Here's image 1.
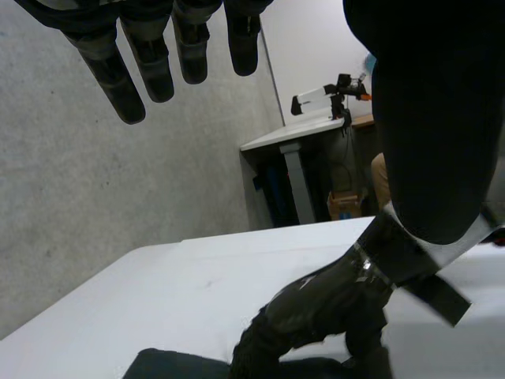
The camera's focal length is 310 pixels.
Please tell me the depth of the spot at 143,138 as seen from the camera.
The distance between the lens and the spot at 143,138 is 1.046 metres.

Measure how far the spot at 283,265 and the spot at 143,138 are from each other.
The distance from the spot at 283,265 to the spot at 143,138 is 0.715 metres.

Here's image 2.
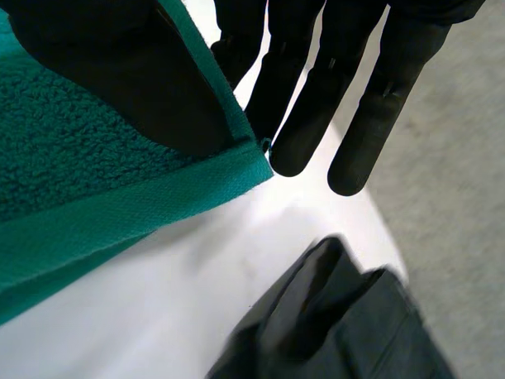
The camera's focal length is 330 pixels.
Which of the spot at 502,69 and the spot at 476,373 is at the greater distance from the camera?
Of the spot at 502,69 and the spot at 476,373, the camera is farther from the spot at 476,373.

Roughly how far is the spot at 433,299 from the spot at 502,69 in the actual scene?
Measured point to point, the spot at 433,299 and the spot at 502,69 are 0.387 metres apart.

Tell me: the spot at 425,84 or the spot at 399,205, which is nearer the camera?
Looking at the spot at 425,84 and the spot at 399,205, the camera sits closer to the spot at 425,84.

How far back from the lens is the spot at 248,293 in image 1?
The scene depth at the spot at 248,293 in image 1 is 0.502 metres.

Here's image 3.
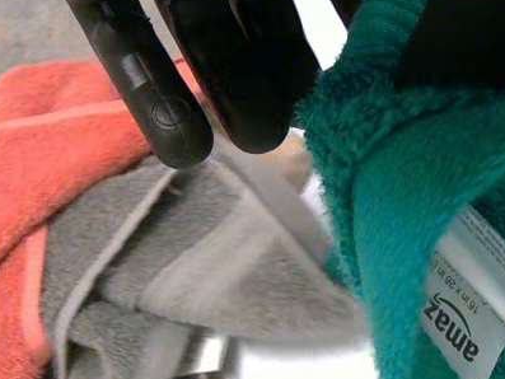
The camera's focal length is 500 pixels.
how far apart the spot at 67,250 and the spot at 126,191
Going straight from the spot at 67,250 to the spot at 126,191 covers 0.042 metres.

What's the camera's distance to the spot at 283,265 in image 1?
From the lens, the spot at 283,265 in image 1 is about 0.566 metres away.

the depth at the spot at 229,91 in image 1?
The estimated depth of the spot at 229,91 in image 1 from the camera is 1.798 metres.

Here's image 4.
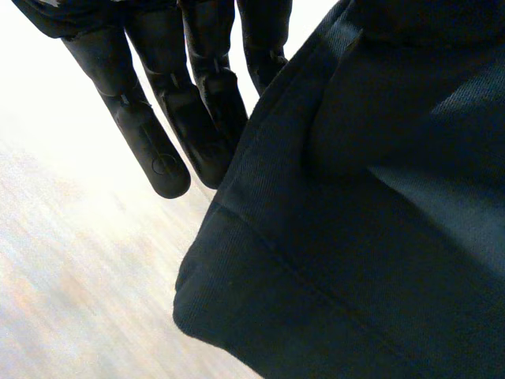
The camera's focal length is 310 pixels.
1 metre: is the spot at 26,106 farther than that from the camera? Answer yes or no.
no

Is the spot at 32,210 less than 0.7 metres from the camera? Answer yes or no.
yes

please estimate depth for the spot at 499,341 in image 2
The spot at 499,341 in image 2 appears at a camera distance of 0.557 metres.

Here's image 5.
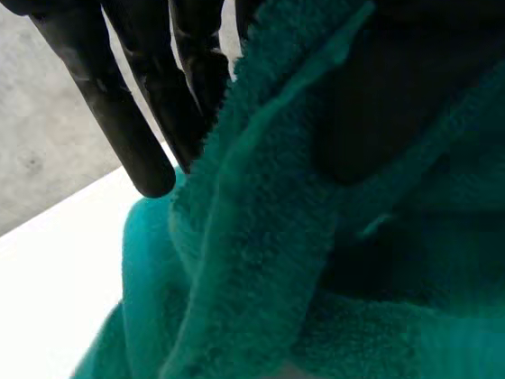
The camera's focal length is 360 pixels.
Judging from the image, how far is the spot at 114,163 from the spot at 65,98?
The actual distance between the spot at 114,163 and the spot at 65,98 is close to 0.142 metres.

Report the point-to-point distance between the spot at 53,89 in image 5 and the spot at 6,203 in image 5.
Measured point to point, the spot at 53,89 in image 5 and the spot at 6,203 in image 5 are 0.208 metres apart.

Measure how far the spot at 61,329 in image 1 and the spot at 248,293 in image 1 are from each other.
From the spot at 61,329 in image 1 to the spot at 248,293 in image 1 it is 0.352 metres.

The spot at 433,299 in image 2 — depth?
The distance from the camera to the spot at 433,299 in image 2 is 0.586 metres.

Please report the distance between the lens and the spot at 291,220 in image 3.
The distance between the lens and the spot at 291,220 in image 3 is 0.244 metres.

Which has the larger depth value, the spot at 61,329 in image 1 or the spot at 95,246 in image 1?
Of the spot at 61,329 in image 1 and the spot at 95,246 in image 1, the more remote from the camera is the spot at 95,246 in image 1.

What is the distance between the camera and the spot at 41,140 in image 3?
Measured from the camera, the spot at 41,140 in image 3 is 0.303 metres away.

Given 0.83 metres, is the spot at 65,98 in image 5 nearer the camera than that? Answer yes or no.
yes

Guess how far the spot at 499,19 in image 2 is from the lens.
Along the camera's viewing axis, the spot at 499,19 in image 2 is 0.424 metres out.

